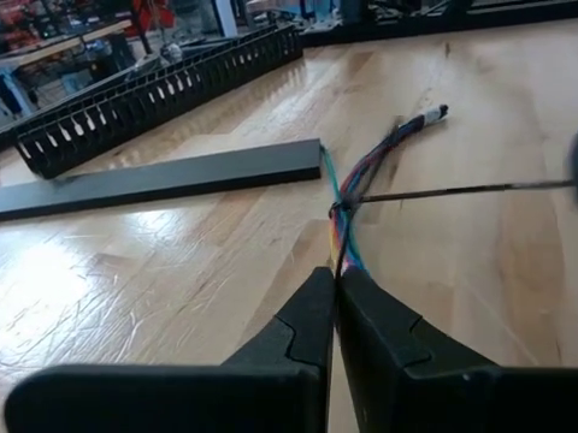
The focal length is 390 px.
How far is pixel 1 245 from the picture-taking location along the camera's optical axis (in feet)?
0.963

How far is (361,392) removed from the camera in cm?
7.9

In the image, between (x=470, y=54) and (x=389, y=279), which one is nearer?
(x=389, y=279)

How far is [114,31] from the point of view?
141.98 inches

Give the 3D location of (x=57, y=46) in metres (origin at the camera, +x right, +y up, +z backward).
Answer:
(-1.945, 1.430, -3.286)

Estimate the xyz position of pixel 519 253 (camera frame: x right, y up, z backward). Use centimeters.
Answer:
(11.1, -1.8, -18.5)

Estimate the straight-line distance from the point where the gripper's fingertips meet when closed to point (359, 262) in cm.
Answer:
9.5

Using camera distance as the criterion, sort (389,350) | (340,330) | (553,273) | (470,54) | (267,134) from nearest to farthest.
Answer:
(389,350) → (340,330) → (553,273) → (267,134) → (470,54)

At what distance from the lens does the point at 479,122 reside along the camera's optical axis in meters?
0.305

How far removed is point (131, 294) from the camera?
0.217 meters

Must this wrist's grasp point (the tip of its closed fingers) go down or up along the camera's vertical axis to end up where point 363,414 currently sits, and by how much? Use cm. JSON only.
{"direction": "down", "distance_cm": 2.1}

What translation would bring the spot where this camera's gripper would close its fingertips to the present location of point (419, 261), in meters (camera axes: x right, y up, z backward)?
(0.054, -0.003, -0.085)

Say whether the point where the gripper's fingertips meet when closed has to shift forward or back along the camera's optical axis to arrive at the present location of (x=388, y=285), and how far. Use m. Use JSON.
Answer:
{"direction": "forward", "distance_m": 0.076}

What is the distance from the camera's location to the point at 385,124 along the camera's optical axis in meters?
0.335

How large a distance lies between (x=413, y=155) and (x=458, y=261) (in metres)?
0.115

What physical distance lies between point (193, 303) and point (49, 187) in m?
0.229

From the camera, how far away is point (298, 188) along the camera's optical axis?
276mm

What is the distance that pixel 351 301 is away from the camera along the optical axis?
0.279 ft

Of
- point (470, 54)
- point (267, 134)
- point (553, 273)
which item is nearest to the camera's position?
point (553, 273)

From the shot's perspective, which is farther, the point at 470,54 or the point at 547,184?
the point at 470,54

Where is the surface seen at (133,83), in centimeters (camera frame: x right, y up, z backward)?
(-18.7, 15.9, -47.0)

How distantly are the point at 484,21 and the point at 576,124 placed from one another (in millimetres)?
329

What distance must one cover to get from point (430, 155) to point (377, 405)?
0.239 m

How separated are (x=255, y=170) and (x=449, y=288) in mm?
166

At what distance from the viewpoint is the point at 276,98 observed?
0.454 m

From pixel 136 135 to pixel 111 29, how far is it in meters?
3.805
